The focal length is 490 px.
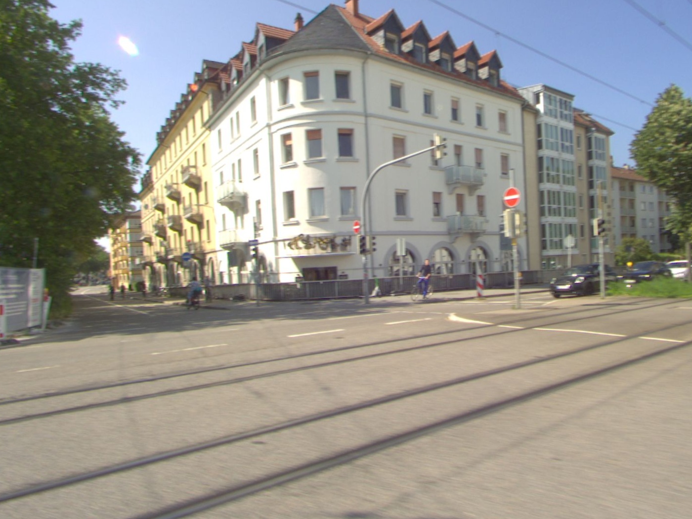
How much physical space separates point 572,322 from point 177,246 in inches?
2158

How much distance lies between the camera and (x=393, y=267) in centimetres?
3120

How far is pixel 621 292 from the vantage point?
1868 cm

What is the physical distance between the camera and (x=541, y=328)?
10.2m

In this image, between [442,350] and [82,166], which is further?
[82,166]

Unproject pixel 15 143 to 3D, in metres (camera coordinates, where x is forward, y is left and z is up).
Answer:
(19.75, 12.46, 4.24)

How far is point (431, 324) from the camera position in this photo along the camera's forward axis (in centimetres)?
1218

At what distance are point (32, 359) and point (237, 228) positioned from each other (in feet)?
97.7

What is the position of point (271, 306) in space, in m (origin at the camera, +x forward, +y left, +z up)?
(23.85, 3.55, -2.18)

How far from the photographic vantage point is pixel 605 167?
1822 inches

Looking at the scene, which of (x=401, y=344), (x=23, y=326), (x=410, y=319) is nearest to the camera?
(x=401, y=344)

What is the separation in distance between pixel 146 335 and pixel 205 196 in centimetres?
3551

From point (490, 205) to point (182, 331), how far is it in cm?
2832

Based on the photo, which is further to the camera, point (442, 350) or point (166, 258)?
point (166, 258)

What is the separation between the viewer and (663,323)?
10.4 meters

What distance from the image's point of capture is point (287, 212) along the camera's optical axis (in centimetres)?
3110

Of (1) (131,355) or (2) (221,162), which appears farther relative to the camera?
(2) (221,162)

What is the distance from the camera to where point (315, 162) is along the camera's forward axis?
29629 mm

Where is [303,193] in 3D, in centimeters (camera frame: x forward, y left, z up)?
(2994, 255, 384)

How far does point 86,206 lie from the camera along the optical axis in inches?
841

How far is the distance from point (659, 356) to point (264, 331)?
870cm

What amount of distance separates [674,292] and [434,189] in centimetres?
1705

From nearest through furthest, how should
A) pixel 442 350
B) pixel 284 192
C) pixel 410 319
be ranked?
pixel 442 350 < pixel 410 319 < pixel 284 192
